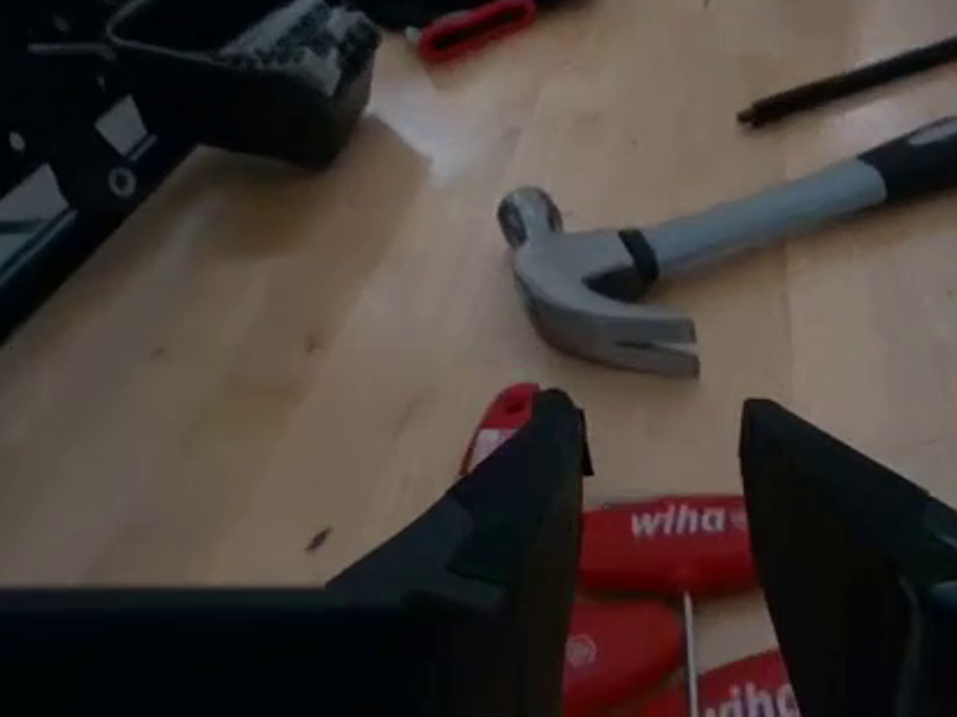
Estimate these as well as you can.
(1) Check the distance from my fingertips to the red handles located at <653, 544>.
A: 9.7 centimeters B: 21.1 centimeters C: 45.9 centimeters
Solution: A
